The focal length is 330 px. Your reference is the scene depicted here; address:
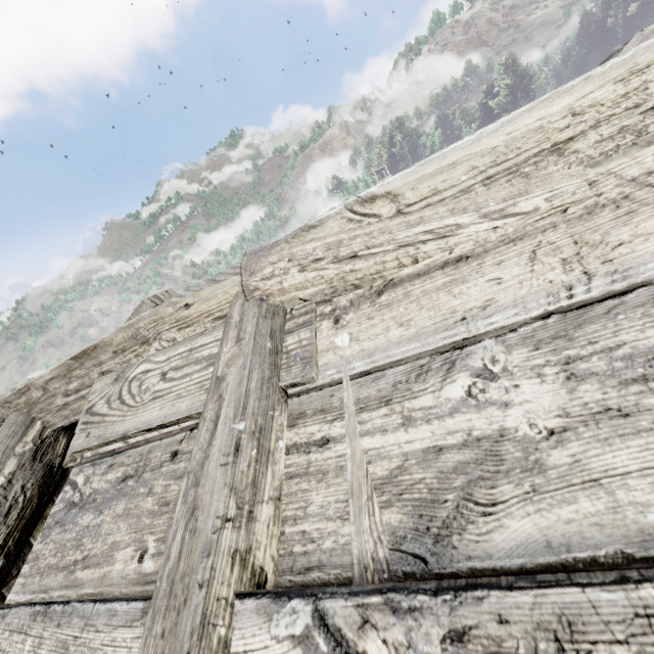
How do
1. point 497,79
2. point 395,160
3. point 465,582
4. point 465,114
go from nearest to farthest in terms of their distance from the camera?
point 465,582 < point 497,79 < point 465,114 < point 395,160

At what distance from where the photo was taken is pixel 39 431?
2.52 m

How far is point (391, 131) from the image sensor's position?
2643 inches

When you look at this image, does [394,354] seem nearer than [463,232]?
Yes

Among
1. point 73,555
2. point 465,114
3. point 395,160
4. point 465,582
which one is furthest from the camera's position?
point 395,160

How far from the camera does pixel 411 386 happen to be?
967 mm

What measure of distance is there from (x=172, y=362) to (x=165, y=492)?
0.72 metres

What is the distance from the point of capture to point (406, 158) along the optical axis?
219 ft

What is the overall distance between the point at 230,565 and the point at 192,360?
1.04 metres

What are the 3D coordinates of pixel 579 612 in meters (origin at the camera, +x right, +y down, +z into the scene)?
(0.38, 0.42, 0.48)

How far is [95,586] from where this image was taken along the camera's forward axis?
114 centimetres

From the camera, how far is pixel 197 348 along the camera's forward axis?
5.61ft

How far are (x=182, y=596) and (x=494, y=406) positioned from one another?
2.95 ft

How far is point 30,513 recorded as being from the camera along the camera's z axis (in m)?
2.31

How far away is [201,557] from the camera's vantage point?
2.75ft

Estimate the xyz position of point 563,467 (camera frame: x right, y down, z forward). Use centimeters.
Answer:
(49, 29, 67)

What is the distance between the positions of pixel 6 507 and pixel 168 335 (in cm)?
172

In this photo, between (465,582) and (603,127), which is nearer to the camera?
(465,582)

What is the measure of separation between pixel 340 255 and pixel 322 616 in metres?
1.12

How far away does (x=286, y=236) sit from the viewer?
1.52 metres

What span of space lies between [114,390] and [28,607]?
996 mm

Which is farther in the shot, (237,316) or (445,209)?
(237,316)

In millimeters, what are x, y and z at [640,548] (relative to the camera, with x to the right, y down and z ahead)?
(532, 376, 556)
